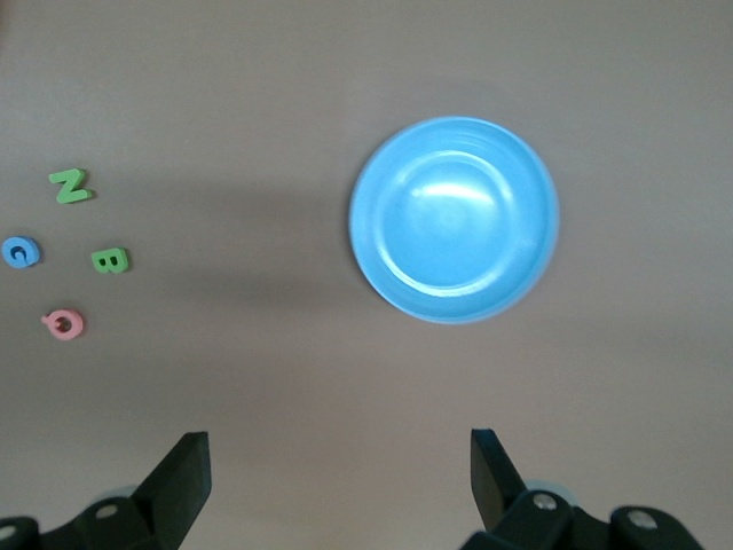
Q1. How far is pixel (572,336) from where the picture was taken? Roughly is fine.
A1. 48 cm

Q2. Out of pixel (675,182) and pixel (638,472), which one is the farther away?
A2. pixel (638,472)

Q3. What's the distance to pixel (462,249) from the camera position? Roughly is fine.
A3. 45 cm

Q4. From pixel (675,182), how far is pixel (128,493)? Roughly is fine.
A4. 68 cm

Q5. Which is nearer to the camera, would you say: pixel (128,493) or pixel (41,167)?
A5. pixel (41,167)

